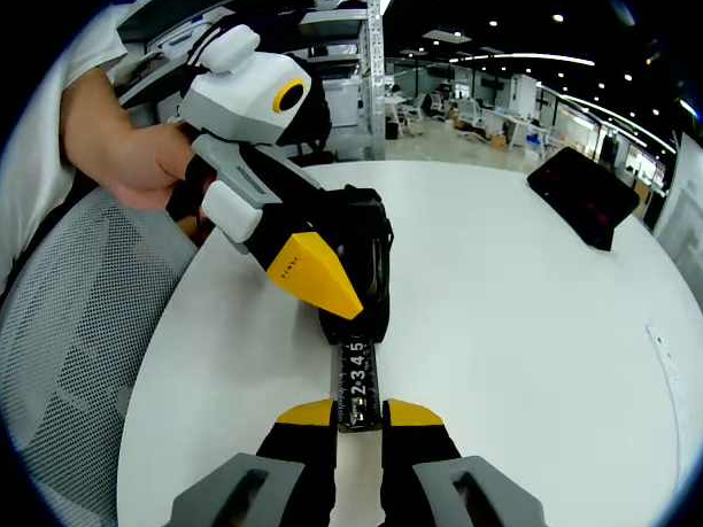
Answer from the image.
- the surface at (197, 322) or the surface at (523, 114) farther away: The surface at (523, 114)
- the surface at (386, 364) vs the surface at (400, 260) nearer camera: The surface at (386, 364)
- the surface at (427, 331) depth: 0.168 metres
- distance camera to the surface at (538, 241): 0.241 metres
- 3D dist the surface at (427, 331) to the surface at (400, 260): 0.082 metres
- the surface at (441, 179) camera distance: 0.380 metres
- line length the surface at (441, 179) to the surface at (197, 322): 0.404 metres
